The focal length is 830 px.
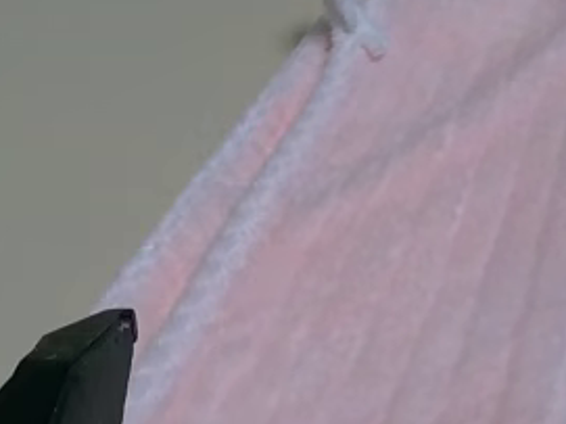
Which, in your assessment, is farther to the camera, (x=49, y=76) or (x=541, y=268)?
(x=49, y=76)

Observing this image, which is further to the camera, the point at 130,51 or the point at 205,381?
the point at 130,51

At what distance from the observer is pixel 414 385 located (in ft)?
0.683

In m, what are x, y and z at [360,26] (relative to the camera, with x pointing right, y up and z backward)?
(0.029, 0.070, -0.318)

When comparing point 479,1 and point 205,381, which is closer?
point 205,381

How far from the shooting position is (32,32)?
0.339m

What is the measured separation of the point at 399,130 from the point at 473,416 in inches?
4.36

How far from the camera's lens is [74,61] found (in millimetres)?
323

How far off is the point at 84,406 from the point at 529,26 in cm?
27.9

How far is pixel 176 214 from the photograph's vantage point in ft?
0.844

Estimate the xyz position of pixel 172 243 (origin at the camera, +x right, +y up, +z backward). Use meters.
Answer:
(-0.033, -0.010, -0.250)

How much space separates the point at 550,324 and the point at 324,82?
0.124 metres

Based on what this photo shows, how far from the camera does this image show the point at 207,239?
0.816 feet

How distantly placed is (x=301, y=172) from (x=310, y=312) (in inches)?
2.26

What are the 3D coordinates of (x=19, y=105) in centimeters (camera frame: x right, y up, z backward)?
(-9.6, 3.8, -30.4)

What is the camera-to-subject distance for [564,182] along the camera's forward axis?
10.37 inches

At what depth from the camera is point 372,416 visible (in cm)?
20.4

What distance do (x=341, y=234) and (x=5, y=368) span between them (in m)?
0.101

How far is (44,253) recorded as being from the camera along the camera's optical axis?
0.251 metres

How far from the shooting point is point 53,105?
0.304m

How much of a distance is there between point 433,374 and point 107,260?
0.338 feet
